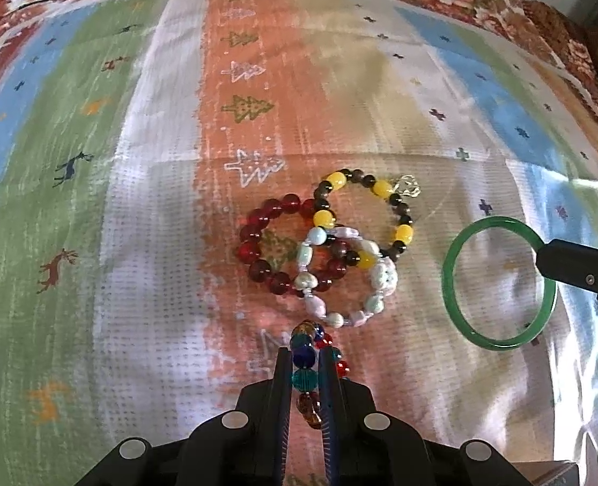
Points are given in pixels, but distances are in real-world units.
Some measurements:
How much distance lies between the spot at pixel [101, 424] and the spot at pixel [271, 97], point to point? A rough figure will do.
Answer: 28 cm
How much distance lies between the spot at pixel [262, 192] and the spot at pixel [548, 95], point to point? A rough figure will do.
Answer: 63 cm
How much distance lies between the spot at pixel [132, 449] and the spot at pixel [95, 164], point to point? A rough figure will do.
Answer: 22 cm
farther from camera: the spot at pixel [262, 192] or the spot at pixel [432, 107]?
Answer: the spot at pixel [432, 107]
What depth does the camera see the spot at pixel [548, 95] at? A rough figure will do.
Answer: 47 cm
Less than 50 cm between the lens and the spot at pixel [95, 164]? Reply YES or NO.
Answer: YES
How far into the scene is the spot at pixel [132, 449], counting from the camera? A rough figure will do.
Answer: 6 cm
